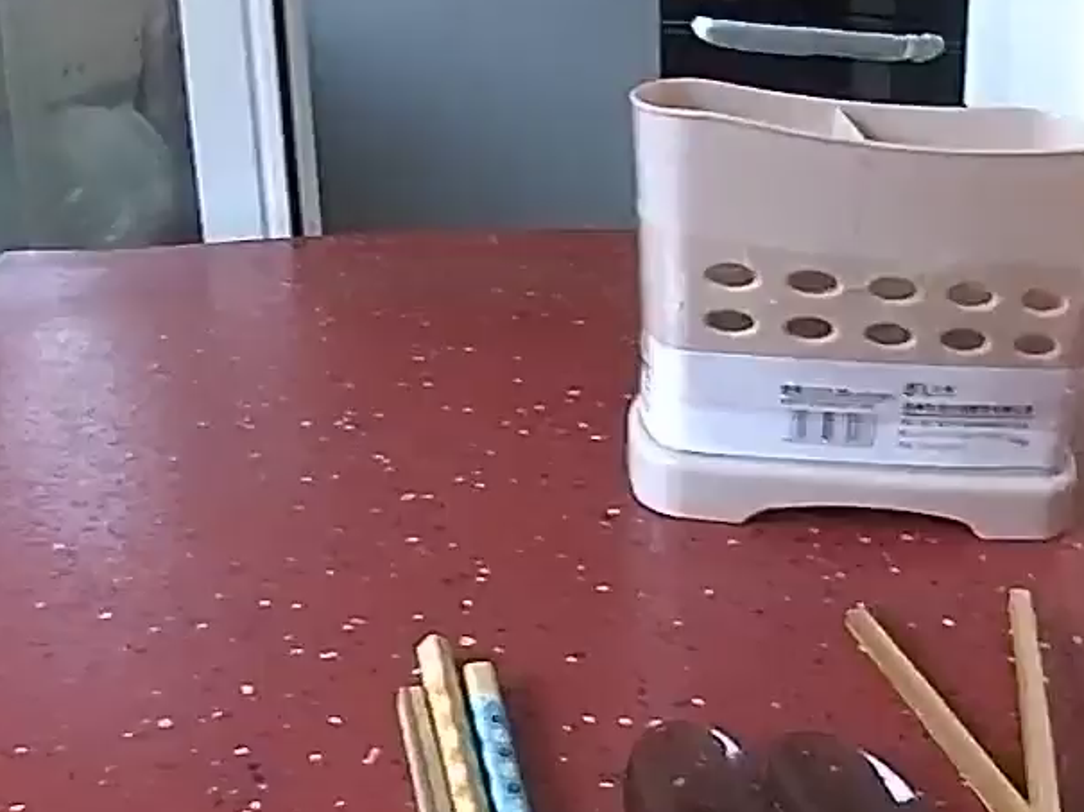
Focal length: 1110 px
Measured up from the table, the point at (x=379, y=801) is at 0.0 centimeters.
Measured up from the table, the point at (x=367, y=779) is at 0.0 centimeters.
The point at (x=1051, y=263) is 9.4 centimeters above the table.
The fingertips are 8.3 centimeters off the table.
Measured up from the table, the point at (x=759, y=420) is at 3.5 centimeters.
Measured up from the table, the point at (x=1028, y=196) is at 11.5 centimeters.
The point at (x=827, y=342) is 6.3 centimeters above the table.
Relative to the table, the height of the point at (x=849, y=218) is 10.3 centimeters.
